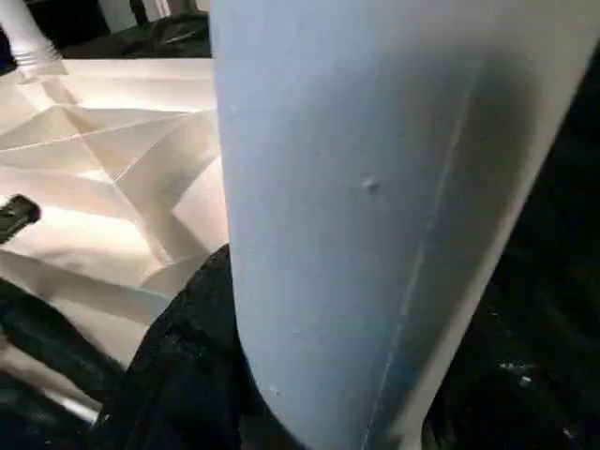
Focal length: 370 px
The leg @ (375,206) — depth? Looks like 5.0 cm.
Where along the depth axis is the surface at (471,416), counting from the camera? Estimated at 6.4 cm.
camera to the surface at (147,365) distance pls Depth: 6.2 cm.
